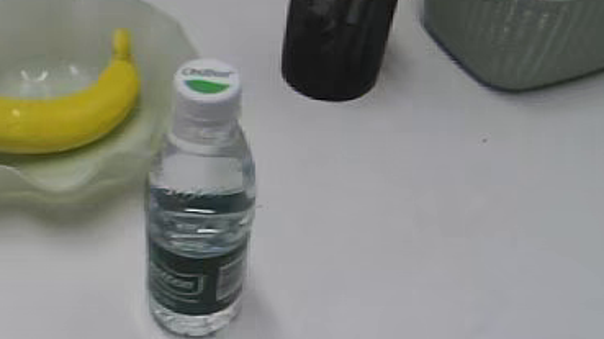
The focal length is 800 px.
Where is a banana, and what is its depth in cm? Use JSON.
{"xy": [15, 107], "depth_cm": 54.0}
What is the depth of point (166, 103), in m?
0.575
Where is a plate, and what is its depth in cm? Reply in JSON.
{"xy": [7, 46], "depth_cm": 60.7}
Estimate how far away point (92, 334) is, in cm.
48.0
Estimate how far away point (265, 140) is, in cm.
59.1
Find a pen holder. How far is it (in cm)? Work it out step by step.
Location: (342, 22)
Endpoints: (289, 1), (389, 29)
Apparent span = √((389 − 289)² + (29 − 1)²) = 104 px
Actual span ≈ 7.5 cm
Depth = focal length × actual span ÷ apparent span = 800 × 7.5 ÷ 104 = 57.7 cm
